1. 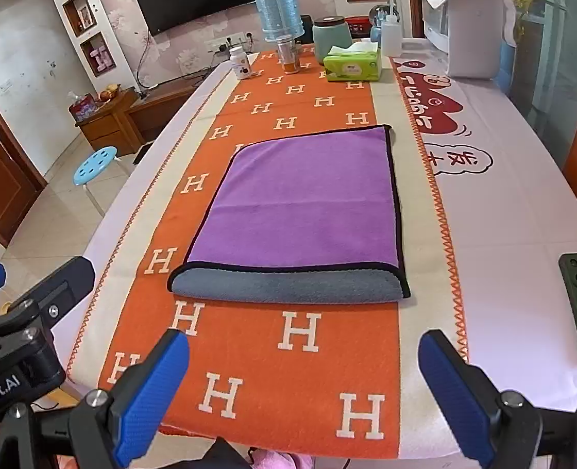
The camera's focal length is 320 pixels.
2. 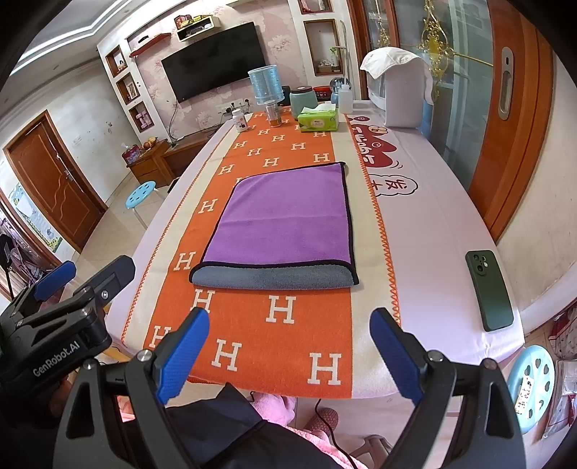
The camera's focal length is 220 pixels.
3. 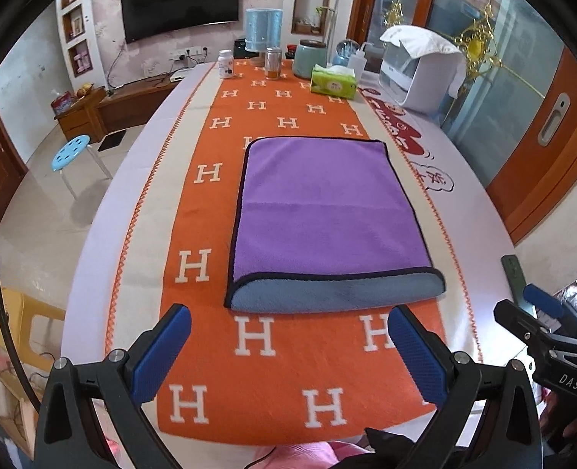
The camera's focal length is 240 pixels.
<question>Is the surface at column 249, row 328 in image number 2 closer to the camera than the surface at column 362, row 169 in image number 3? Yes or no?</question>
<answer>Yes</answer>
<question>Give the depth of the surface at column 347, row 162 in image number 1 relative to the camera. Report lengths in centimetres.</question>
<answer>Roughly 49.2 centimetres</answer>
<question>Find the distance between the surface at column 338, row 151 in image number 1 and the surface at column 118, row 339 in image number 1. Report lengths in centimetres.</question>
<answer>Roughly 45.3 centimetres</answer>
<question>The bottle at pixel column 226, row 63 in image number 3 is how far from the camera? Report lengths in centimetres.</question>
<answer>Roughly 59.3 centimetres</answer>
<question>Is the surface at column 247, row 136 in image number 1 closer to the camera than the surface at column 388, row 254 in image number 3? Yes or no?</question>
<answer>No</answer>
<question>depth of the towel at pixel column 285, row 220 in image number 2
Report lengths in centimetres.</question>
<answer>Roughly 44.4 centimetres</answer>
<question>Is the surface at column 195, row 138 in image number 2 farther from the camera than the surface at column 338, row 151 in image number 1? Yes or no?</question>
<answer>Yes</answer>
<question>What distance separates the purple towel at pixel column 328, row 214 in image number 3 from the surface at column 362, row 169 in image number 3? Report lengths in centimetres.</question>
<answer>Roughly 13.4 centimetres</answer>
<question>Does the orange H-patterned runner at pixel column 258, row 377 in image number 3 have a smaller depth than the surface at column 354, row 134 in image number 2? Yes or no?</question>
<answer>Yes</answer>
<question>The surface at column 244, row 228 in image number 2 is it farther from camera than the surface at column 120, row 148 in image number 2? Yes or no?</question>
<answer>No</answer>
